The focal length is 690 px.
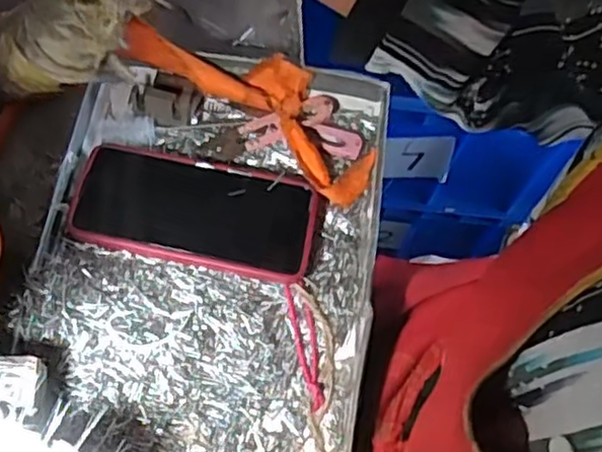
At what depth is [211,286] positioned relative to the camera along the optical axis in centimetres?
45.0

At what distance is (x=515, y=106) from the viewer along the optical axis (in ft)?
1.335

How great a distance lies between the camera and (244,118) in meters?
0.514

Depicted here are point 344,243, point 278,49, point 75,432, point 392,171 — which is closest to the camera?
point 75,432

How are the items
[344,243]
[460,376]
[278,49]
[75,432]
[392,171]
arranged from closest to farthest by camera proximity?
[460,376] < [75,432] < [344,243] < [278,49] < [392,171]

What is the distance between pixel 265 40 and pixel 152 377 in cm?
28.3

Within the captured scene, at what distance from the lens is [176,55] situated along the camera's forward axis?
1.609 feet

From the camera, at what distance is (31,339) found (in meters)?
0.402

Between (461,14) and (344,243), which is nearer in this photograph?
(461,14)

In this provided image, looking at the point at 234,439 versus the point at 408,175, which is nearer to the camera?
the point at 234,439

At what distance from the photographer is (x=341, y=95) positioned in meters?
0.521

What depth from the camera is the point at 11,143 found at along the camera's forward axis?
0.490 m

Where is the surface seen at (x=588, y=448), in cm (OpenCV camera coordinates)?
(9.7, 7.6, 24.2)

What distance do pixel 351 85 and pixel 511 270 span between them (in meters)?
0.223

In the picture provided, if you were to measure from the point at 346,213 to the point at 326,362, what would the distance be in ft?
0.360

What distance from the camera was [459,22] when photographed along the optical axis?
34.9 cm

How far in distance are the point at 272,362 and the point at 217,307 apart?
0.050 m

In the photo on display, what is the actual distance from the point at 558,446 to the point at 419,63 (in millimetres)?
200

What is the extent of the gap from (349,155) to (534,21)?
7.22 inches

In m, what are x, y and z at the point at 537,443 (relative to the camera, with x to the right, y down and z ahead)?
(0.089, 0.084, 0.270)

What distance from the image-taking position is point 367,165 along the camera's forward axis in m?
0.503

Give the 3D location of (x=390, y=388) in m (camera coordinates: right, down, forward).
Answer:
(0.057, 0.107, 0.455)
